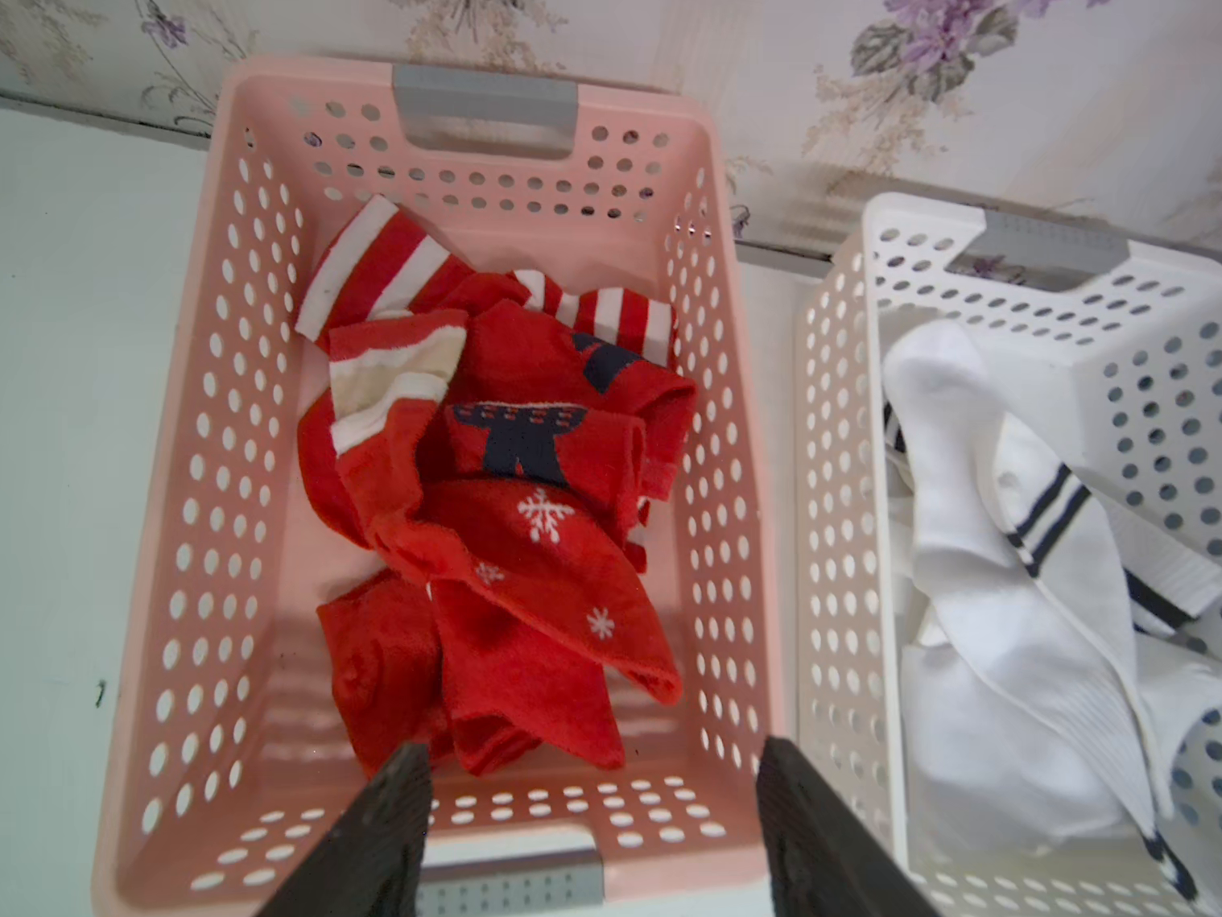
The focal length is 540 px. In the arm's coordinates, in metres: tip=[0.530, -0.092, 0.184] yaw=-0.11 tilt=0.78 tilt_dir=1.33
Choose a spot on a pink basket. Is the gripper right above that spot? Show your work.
Pink basket: at (143, 572)
Spot straight below the gripper: (560, 703)
Gap right in the image ≈ -0.134 m
Gap up in the image ≈ 0.041 m
Image right, in the arm's axes = (cos(yaw), sin(yaw)) = (cos(-0.11), sin(-0.11)) = (0.994, -0.110)
Image up, in the arm's axes = (-sin(yaw), cos(yaw)) = (0.110, 0.994)
Move = gap right · image right + gap up · image up = -0.134 · (0.994, -0.110) + 0.041 · (0.110, 0.994) = (-0.129, 0.055) m
Target = tip + move = (0.530, -0.092) + (-0.129, 0.055) = (0.401, -0.037) m
Distance to move = √((-0.129)² + 0.055²) = 0.140 m
Lined up (within 0.02 m)? 0.140 ≥ 0.02, so no
